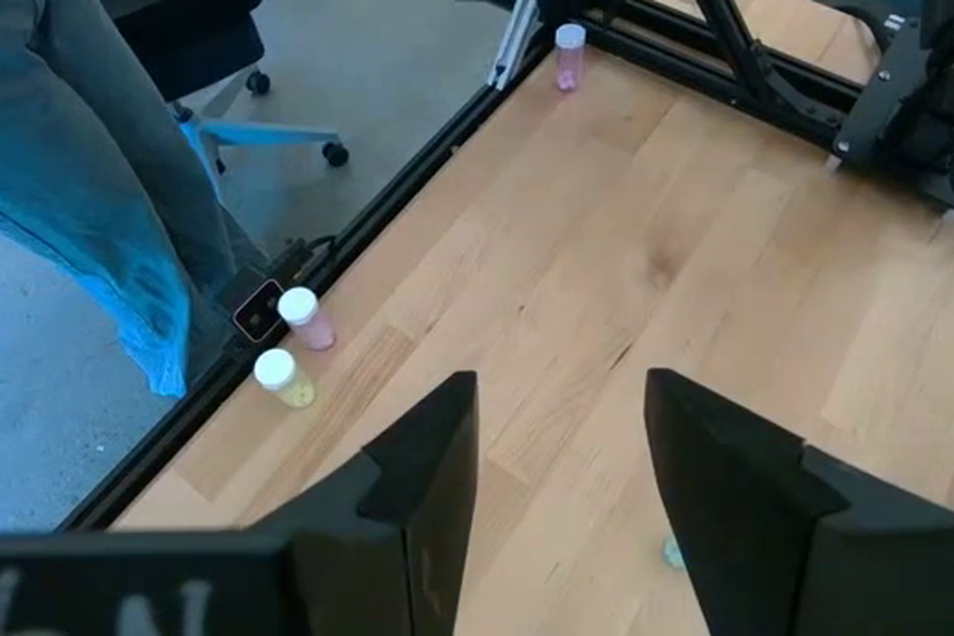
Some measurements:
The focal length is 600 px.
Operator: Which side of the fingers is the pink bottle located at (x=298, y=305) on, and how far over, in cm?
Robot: From here, 16.4 centimeters left.
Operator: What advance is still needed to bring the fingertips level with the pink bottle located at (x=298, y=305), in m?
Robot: About 0.301 meters, forward only.
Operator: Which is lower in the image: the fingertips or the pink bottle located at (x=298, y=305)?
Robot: The fingertips are lower in the image.
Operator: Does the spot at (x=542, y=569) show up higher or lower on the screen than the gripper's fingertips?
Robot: The spot at (x=542, y=569) is lower in the 2D image.
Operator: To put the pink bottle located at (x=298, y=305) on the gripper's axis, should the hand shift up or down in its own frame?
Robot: Go down.
